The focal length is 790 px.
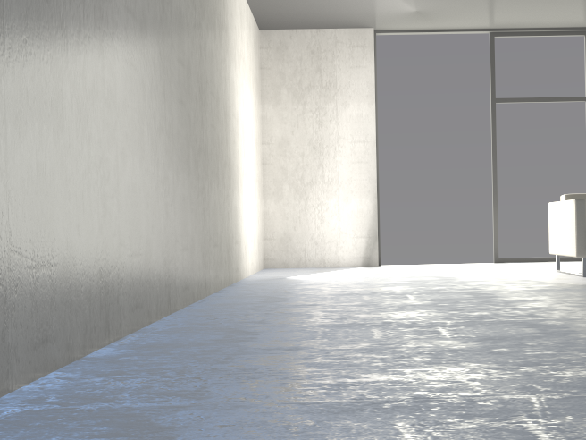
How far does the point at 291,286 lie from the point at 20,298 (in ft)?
11.7

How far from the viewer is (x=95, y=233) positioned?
2.80 meters

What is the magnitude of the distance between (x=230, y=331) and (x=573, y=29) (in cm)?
650

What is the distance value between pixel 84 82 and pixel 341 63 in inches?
230

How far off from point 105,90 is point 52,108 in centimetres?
55

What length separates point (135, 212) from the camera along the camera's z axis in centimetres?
333

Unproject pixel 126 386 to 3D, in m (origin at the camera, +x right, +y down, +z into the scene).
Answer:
(-0.43, 0.44, 2.11)

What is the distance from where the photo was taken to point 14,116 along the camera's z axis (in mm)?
2157

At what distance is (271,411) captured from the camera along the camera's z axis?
5.77 ft

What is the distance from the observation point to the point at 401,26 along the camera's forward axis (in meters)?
8.24

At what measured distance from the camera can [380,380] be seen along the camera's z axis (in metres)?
2.07

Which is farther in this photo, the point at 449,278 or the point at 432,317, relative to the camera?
the point at 449,278

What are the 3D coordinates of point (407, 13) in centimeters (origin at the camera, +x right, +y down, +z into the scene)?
(113, -202, 775)

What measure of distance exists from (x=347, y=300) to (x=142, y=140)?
1.58m

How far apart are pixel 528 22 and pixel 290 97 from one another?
259 centimetres

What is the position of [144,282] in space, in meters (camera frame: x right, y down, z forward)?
(-0.63, 0.27, 3.44)

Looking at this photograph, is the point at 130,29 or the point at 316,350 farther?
the point at 130,29

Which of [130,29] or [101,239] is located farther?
[130,29]

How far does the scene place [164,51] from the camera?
3938 millimetres

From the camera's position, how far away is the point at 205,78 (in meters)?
5.08

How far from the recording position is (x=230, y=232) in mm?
6013

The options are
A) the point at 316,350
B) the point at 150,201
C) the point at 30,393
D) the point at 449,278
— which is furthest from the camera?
the point at 449,278

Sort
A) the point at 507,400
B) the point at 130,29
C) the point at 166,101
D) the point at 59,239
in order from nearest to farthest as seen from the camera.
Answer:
the point at 507,400 → the point at 59,239 → the point at 130,29 → the point at 166,101
